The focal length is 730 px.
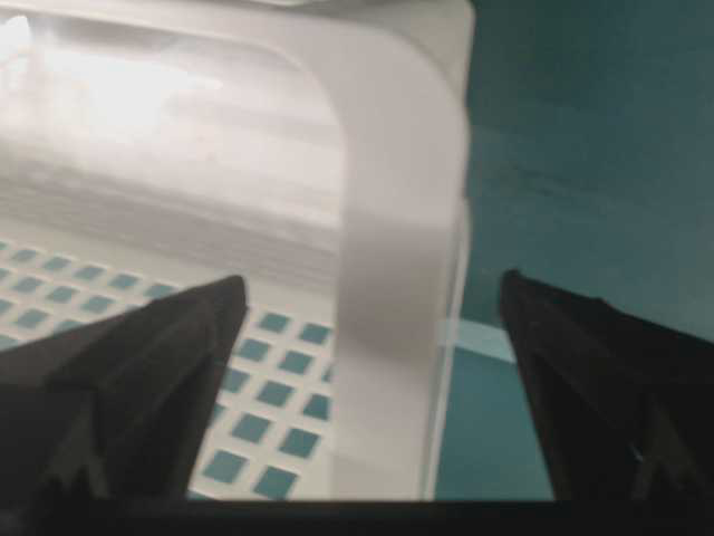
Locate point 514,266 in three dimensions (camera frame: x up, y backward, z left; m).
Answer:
(0.004, -0.232, -0.052)

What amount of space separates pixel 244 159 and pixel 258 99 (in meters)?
0.02

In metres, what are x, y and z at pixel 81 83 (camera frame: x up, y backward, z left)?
(0.067, -0.250, 0.093)

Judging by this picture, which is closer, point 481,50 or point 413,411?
point 413,411

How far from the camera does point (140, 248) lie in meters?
0.26

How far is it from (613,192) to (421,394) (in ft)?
0.36

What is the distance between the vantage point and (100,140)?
0.850 ft

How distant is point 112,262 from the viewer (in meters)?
0.26

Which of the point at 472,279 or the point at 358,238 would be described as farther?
the point at 472,279

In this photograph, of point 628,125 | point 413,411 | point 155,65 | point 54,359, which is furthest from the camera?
point 155,65

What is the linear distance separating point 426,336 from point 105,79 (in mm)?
173

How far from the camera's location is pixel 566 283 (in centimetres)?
22.9

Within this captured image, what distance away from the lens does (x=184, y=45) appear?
0.753 feet

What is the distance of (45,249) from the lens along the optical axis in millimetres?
267

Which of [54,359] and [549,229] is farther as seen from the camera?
[549,229]

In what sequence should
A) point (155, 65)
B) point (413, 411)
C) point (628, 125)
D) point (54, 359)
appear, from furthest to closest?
point (155, 65)
point (628, 125)
point (413, 411)
point (54, 359)

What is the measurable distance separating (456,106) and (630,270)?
143mm

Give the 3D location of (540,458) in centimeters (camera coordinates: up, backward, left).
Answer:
(-6.6, -26.8, -6.9)

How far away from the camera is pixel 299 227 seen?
0.812ft

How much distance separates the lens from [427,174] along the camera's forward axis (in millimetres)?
106

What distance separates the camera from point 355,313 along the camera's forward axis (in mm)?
126

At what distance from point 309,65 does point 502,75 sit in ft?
0.39

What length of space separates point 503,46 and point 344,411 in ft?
0.38
